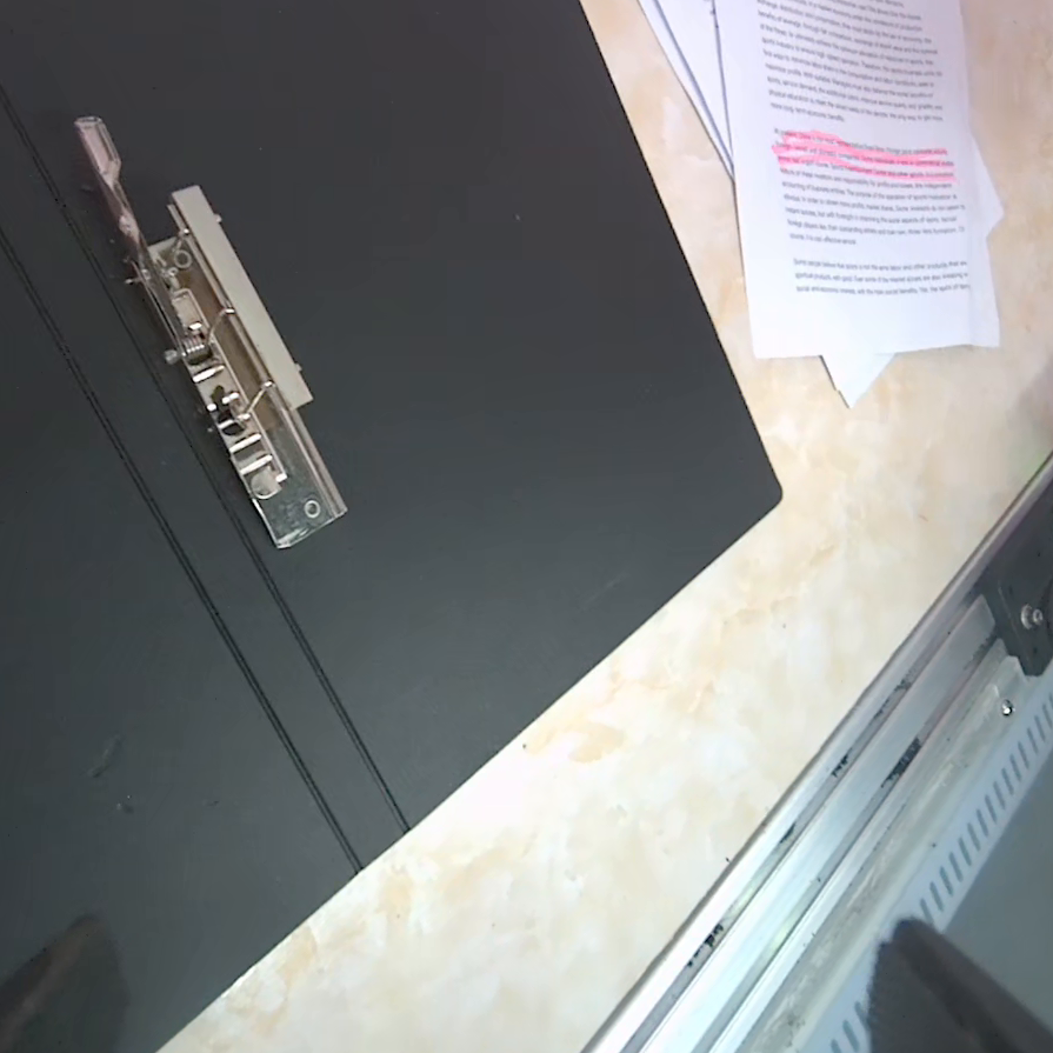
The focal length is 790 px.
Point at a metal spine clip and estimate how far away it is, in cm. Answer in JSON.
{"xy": [228, 350], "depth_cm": 25.4}
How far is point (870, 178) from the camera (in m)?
0.44
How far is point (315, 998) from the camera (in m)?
0.27
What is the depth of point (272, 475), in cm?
26.7
